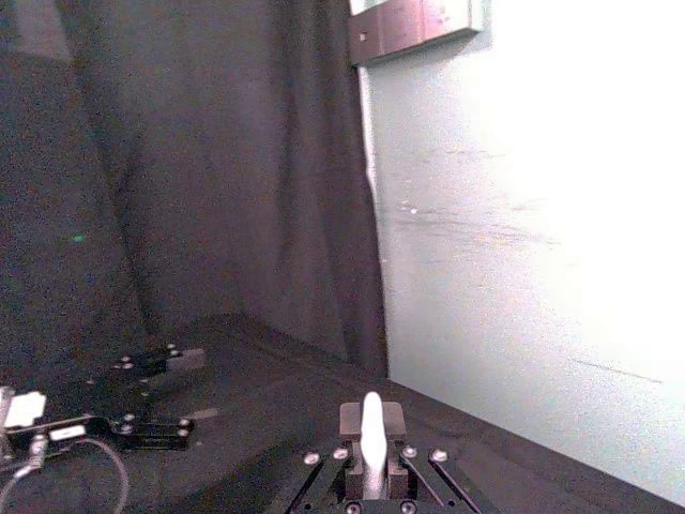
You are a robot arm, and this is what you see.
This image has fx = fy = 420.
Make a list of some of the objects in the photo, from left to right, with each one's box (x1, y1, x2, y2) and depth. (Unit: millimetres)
1. black curtain: [0, 2, 144, 388]; 728 mm
2. black curtain: [56, 0, 386, 375]; 813 mm
3. metal wall bracket: [348, 0, 484, 65]; 756 mm

